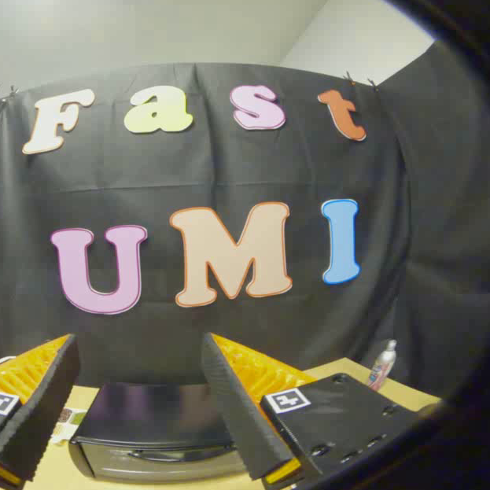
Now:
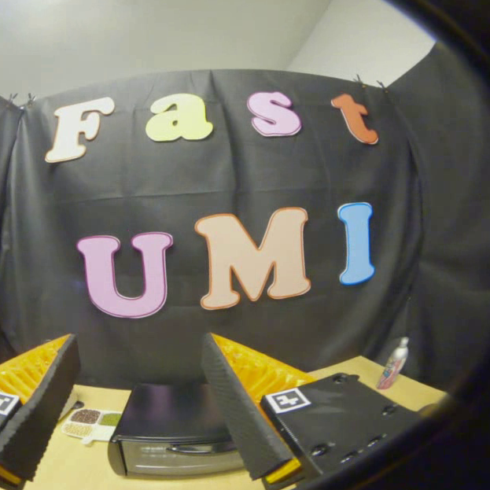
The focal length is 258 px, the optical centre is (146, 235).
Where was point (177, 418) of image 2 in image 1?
[152, 420]
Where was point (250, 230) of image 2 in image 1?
[228, 224]
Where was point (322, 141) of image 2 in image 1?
[307, 135]
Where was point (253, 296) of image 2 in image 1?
[231, 293]
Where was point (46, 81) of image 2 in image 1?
[31, 74]
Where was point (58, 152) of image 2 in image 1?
[36, 144]
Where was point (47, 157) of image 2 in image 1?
[24, 149]
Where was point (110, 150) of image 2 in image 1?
[87, 142]
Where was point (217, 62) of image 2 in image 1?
[204, 57]
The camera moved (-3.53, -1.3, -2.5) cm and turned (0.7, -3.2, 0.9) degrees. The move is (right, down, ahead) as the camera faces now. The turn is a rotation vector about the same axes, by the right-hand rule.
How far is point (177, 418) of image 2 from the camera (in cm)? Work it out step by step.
Match in image 1: (152, 420)
Lens distortion: too large to triangulate
Estimated depth ≈ 36.7 cm
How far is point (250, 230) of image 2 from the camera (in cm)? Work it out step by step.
Match in image 1: (228, 224)
Lens distortion: too large to triangulate
Estimated depth ≈ 73.7 cm
